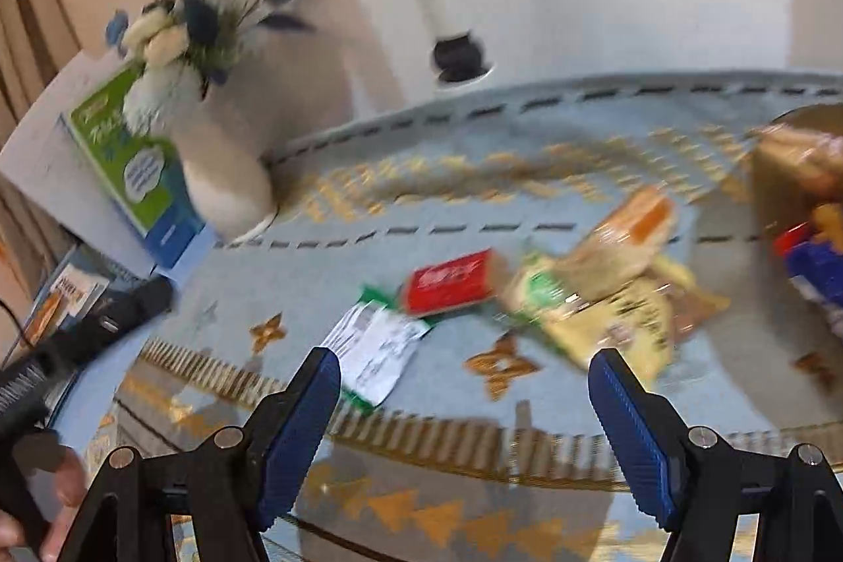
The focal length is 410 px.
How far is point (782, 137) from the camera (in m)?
0.170
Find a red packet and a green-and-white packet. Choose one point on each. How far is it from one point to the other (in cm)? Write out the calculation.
Red packet: pixel (450, 289), depth ≈ 22.8 cm
Green-and-white packet: pixel (377, 349), depth ≈ 23.8 cm
Offset in the image plane ≈ 5.8 cm
Depth offset = 23.8 − 22.8 = 1.0 cm
Distance = √(offset in the image plane² + depth offset²) = √(5.8² + 1.0²) = 5.9 cm
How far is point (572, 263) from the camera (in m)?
0.203
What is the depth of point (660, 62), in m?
0.268
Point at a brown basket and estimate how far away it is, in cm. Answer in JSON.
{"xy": [781, 182], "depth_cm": 17.4}
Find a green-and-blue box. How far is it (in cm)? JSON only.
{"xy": [127, 157], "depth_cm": 36.6}
